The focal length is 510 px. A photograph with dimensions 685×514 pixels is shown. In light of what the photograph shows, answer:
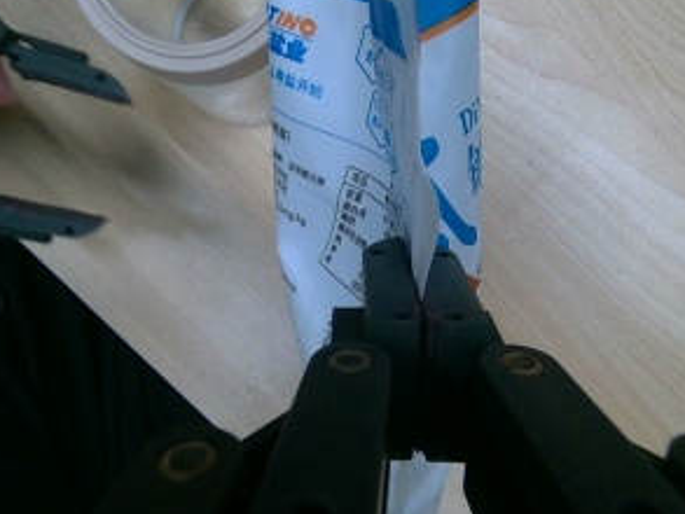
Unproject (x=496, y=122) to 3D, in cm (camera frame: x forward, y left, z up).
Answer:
(25.4, -7.8, 6.8)

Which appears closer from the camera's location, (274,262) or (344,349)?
(344,349)

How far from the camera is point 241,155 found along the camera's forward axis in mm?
260

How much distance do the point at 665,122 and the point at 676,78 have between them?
0.02 meters

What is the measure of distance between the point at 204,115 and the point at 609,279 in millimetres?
224

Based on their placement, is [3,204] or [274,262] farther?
[274,262]

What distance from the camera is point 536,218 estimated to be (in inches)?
10.11

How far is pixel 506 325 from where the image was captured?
0.857 ft

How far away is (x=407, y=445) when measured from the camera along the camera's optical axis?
8.5 cm

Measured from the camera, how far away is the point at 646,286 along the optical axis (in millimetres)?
257

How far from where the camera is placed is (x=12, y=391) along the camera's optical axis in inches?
12.05

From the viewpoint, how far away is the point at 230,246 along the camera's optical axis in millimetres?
263

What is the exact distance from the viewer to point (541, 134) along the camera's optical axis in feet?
0.83

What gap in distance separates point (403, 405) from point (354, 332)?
16 mm

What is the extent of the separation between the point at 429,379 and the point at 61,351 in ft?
1.01

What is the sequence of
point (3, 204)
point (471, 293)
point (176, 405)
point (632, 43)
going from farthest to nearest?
point (176, 405) > point (632, 43) > point (3, 204) > point (471, 293)

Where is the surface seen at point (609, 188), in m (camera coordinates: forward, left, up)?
(0.254, -0.137, 0.035)
